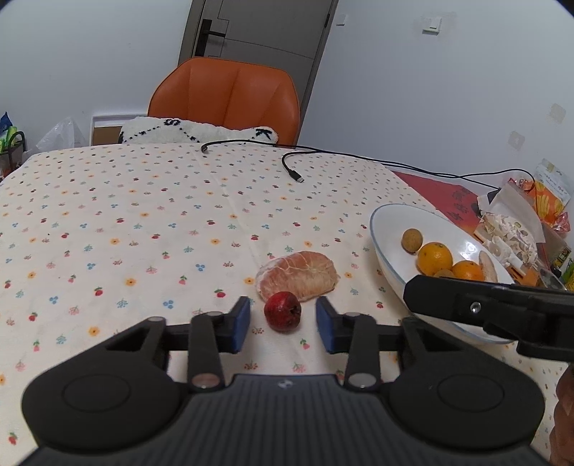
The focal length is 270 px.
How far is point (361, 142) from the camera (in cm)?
127.7
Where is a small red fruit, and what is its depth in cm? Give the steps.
Position in the image: (282, 309)
Edges: (266, 318), (300, 305)
Span in the image = √((300 − 266)² + (318 − 305)²) = 36 px
Physical span ≈ 2.3 cm
Distance from the camera = focal length × physical span ÷ span in the image = 270 × 2.3 ÷ 36 = 17.2 cm
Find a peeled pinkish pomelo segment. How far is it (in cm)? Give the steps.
Position in the image: (307, 274)
Edges: (288, 255), (302, 300)
Span in the image = √((302 − 288)² + (300 − 255)²) = 47 px
Physical span ≈ 3.5 cm
Distance from the camera = focal length × physical span ÷ span in the image = 270 × 3.5 ÷ 47 = 20.1 cm
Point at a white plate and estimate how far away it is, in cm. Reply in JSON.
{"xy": [391, 219], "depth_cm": 28.3}
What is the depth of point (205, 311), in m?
0.17
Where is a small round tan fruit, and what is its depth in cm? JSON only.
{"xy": [411, 241], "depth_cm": 27.3}
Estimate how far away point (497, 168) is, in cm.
67.7
